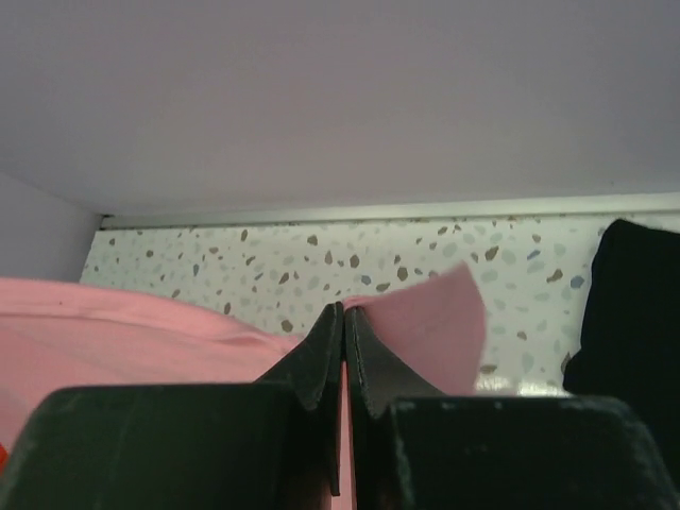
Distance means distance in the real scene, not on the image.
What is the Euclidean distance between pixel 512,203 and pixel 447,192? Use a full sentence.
The distance from pixel 512,203 to pixel 447,192 is 8.0 cm.
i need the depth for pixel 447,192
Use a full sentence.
Looking through the camera, pixel 447,192 is about 53.1 cm away.
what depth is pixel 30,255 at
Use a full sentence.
The range from the camera to pixel 30,255 is 76.2 cm.
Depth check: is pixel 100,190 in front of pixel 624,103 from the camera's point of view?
no
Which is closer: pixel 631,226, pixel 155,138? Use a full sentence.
Of pixel 631,226 and pixel 155,138, the lower depth value goes to pixel 631,226.
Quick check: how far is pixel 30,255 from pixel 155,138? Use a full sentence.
Pixel 30,255 and pixel 155,138 are 44.8 cm apart.
